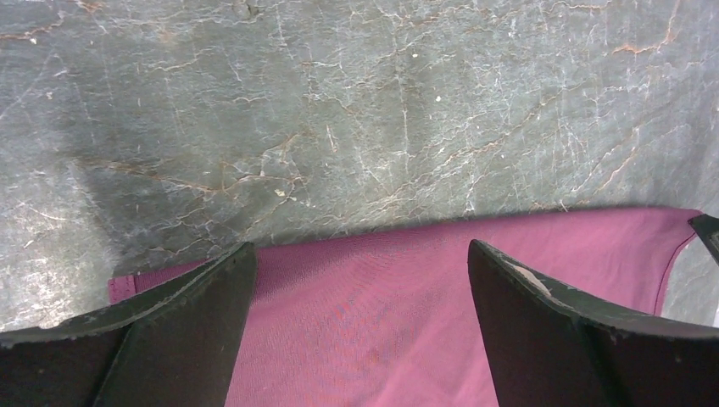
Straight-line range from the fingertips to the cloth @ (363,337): 7.3 cm.
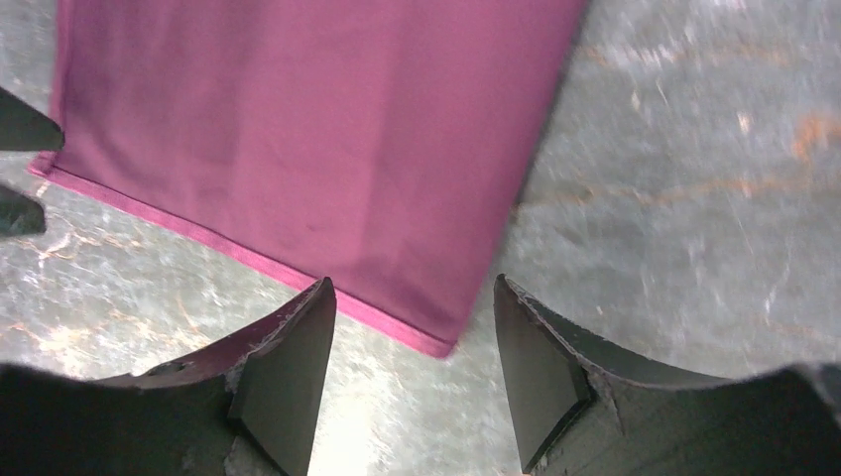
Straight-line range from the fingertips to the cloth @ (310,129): 8.8 cm.
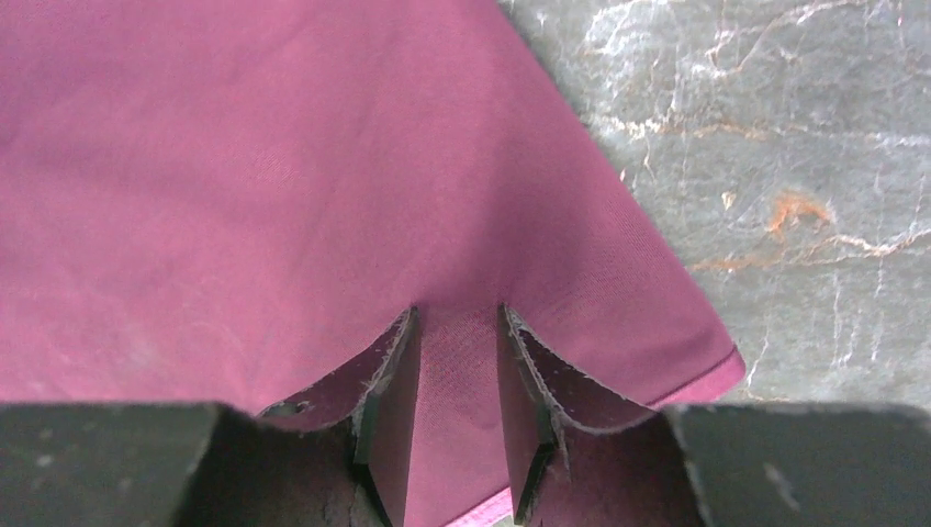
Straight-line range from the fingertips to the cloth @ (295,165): 7.6 cm.
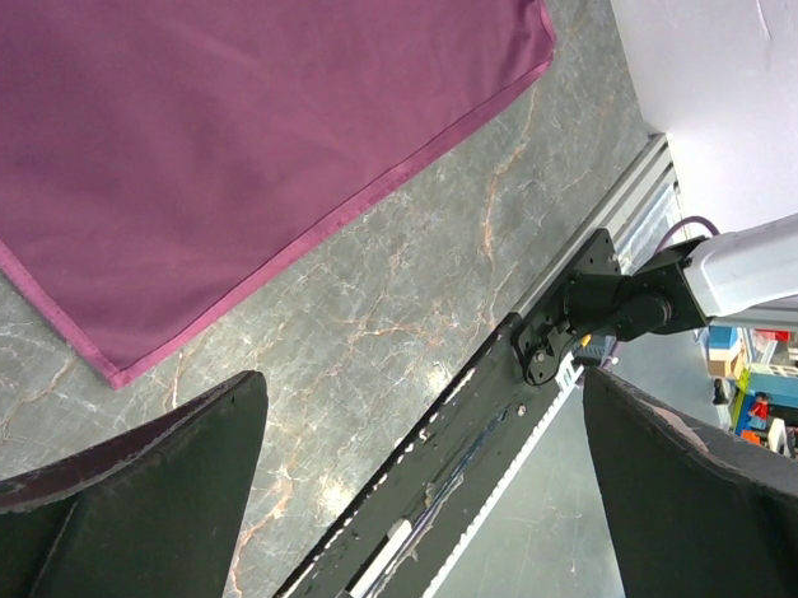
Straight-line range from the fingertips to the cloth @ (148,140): 24.0 cm.
